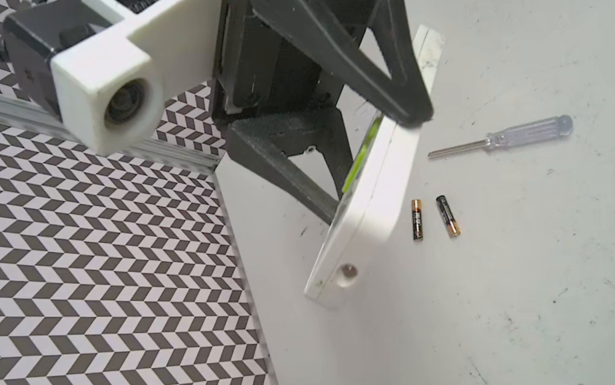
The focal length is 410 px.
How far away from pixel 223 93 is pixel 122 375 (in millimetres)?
450

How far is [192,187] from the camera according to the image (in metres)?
0.820

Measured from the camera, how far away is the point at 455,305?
1.340 feet

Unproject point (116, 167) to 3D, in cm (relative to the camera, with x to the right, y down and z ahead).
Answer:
(-34.7, -4.1, 74.0)

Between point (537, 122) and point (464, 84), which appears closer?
point (537, 122)

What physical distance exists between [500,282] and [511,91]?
0.570 feet

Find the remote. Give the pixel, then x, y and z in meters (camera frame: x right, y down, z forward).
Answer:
(376, 199), at (0.021, 0.002, 0.125)

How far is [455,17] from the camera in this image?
1.515 feet

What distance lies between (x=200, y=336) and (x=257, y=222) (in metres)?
0.191

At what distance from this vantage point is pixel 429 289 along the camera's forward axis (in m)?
0.431

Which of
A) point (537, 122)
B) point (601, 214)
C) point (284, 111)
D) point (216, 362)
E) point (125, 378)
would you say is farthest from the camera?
point (216, 362)

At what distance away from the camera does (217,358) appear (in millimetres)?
606

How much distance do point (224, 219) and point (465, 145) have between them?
0.514m

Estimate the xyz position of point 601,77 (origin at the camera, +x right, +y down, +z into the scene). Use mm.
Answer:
(249, -92, 344)

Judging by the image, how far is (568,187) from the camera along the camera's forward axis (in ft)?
1.144

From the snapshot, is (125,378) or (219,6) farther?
(125,378)

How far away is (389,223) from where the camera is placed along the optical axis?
4.85 inches

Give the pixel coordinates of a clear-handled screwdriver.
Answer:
(506,137)

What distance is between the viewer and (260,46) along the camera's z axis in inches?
7.12
